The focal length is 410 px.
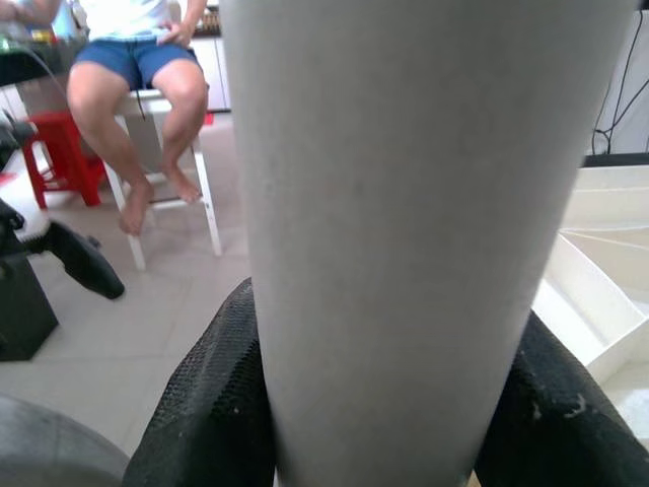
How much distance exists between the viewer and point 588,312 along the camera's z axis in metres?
0.27

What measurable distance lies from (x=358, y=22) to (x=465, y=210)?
0.077ft

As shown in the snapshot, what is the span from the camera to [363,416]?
0.178 ft

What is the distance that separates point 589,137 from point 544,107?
0.01 m

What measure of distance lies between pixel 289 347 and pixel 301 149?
25 millimetres

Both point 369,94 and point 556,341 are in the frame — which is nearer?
point 369,94

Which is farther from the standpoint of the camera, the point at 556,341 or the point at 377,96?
the point at 556,341

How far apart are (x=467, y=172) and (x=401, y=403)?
3.0 cm

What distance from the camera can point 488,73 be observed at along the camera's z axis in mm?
41

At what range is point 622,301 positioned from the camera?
253 millimetres

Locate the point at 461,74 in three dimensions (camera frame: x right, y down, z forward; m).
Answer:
(0.014, -0.016, 0.041)

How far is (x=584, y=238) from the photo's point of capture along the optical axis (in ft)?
1.01

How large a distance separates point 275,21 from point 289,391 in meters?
0.05

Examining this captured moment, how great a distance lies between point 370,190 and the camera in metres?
0.05

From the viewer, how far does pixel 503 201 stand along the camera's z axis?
48mm

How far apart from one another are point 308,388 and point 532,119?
0.04 m

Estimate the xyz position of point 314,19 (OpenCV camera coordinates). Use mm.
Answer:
(-1, -22, 42)

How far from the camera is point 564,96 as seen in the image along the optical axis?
4.5 centimetres

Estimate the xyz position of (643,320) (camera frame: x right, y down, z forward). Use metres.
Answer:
(0.181, 0.048, 0.231)

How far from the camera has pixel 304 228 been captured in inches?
2.05
